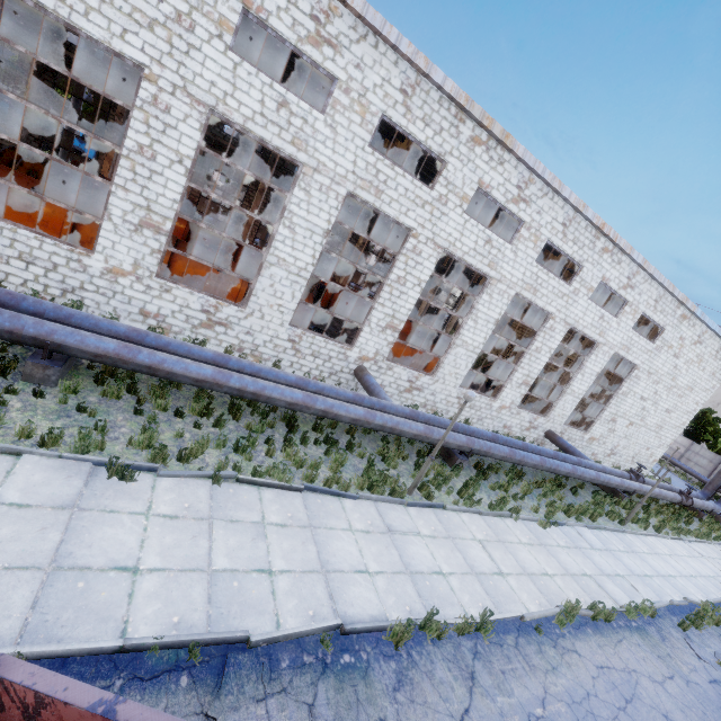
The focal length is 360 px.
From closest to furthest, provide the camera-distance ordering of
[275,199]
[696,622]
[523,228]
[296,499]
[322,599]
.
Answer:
[322,599]
[296,499]
[696,622]
[523,228]
[275,199]

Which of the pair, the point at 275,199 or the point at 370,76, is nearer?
the point at 370,76

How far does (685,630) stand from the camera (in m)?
10.4

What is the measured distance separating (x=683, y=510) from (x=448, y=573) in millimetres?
25241

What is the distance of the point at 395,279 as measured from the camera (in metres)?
14.1

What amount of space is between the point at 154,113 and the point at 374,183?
657cm

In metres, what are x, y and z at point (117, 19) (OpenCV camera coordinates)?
(-5.86, -8.23, 8.70)

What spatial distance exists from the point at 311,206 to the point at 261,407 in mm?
6725

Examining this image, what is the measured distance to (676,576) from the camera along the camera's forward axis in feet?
45.3

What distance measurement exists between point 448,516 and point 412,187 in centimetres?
1089

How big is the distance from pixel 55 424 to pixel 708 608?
19361 millimetres

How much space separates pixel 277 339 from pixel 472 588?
9.77 metres

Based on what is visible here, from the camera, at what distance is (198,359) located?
30.7ft

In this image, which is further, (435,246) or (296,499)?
(435,246)

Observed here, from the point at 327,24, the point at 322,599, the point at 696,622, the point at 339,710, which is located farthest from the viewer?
the point at 696,622

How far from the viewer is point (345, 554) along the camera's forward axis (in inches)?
281

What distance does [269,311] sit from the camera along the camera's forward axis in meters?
12.9

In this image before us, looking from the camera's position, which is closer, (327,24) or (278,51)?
(327,24)

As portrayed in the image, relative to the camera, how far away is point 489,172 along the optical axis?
44.4ft

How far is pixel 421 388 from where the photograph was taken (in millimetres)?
16875

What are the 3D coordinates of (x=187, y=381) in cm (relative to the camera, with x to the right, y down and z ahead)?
(-406, 49, 846)

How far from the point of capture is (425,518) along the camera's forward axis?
9531 millimetres

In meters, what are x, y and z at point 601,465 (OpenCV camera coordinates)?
(12.72, 5.57, 19.06)
